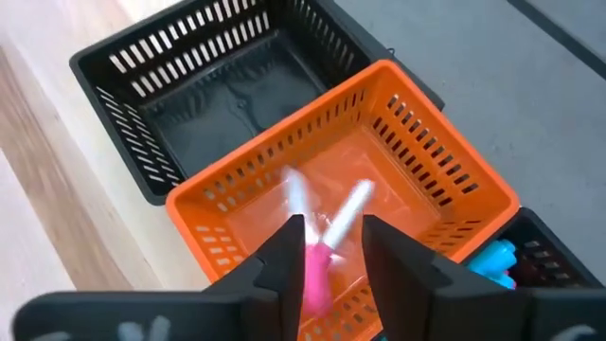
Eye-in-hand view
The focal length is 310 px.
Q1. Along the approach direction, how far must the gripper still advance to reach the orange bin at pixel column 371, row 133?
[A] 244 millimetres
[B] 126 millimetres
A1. B

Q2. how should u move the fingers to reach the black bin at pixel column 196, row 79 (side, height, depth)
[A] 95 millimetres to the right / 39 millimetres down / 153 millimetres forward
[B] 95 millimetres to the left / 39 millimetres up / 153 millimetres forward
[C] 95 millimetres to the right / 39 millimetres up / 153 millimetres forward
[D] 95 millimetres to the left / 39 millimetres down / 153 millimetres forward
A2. B

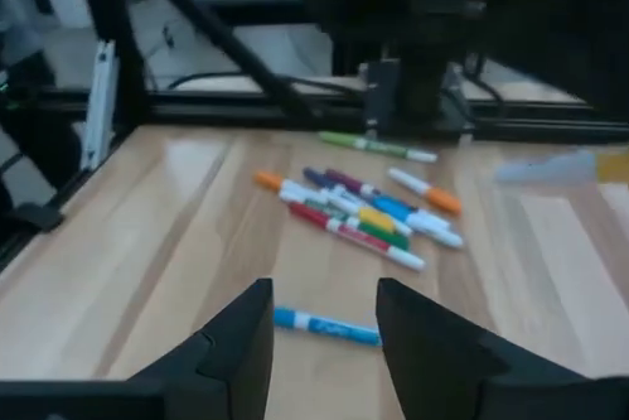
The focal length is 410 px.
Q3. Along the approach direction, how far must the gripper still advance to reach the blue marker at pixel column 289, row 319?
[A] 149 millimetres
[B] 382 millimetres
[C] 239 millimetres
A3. A

